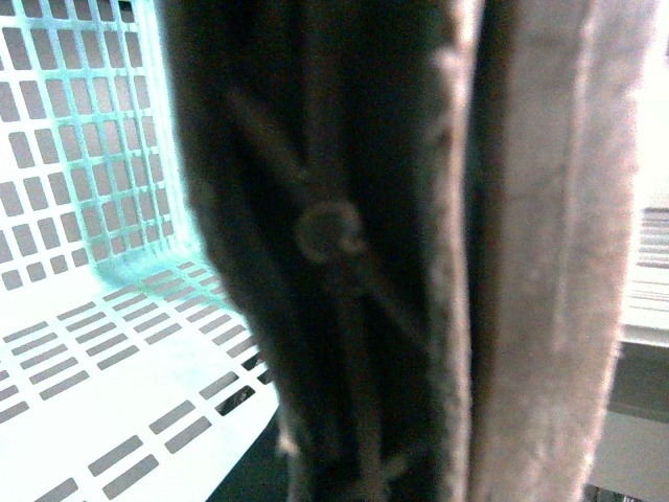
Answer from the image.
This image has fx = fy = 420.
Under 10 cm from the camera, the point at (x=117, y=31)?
No
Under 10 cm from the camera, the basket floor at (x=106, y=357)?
No
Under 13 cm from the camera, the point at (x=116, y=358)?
No
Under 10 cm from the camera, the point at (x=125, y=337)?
No
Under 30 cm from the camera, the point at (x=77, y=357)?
Yes
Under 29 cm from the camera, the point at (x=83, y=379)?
Yes
